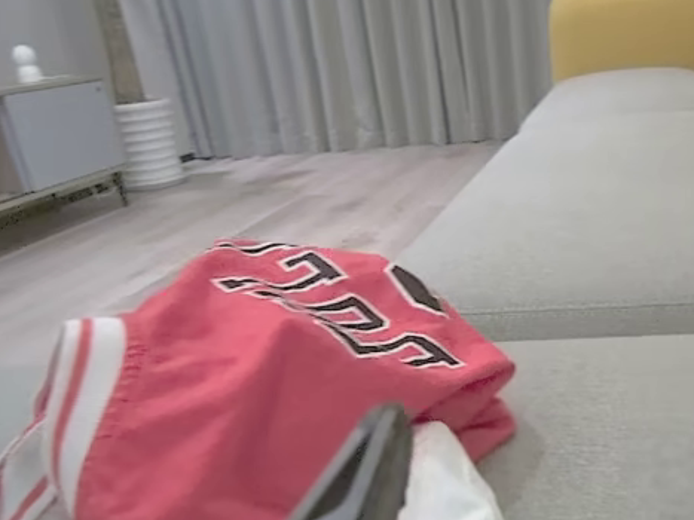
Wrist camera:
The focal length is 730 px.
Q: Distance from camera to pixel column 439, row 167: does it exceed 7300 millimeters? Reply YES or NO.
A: NO
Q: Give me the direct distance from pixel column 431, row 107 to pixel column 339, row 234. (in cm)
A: They're about 168.6 centimeters apart.
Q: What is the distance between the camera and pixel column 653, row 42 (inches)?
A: About 102.4 inches.
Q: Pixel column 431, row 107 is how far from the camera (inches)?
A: Somewhere near 151.0 inches.
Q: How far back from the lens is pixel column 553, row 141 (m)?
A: About 1.252 meters.
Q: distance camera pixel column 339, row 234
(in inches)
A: Roughly 93.0 inches from the viewpoint.
